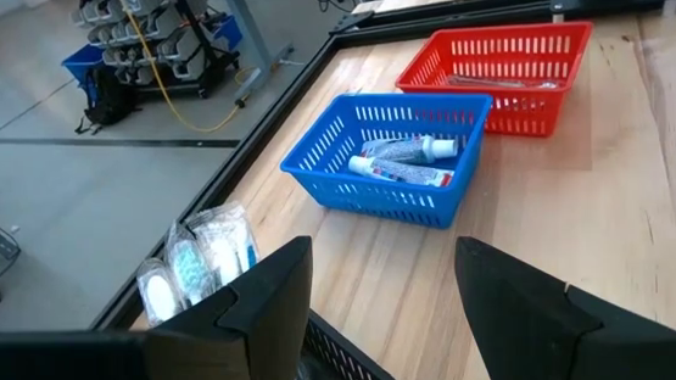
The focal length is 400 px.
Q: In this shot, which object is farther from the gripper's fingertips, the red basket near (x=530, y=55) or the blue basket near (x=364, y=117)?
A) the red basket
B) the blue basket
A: A)
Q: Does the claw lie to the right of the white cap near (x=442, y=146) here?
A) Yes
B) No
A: B)
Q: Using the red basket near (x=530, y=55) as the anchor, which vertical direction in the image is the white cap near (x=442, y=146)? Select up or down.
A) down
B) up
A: A)
